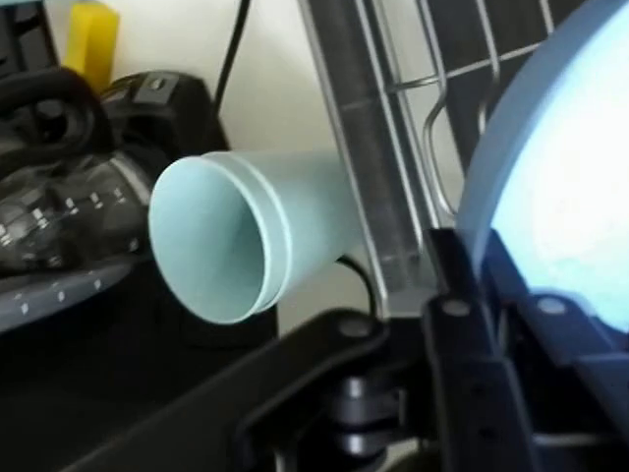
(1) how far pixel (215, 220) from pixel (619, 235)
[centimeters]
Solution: 26.6 cm
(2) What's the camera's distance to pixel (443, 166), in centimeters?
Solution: 38.8 cm
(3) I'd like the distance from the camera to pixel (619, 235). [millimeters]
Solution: 188 mm
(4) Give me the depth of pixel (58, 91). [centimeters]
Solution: 49.5 cm
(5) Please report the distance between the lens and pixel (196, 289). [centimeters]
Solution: 41.0 cm
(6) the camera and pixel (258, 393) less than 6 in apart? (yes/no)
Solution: yes
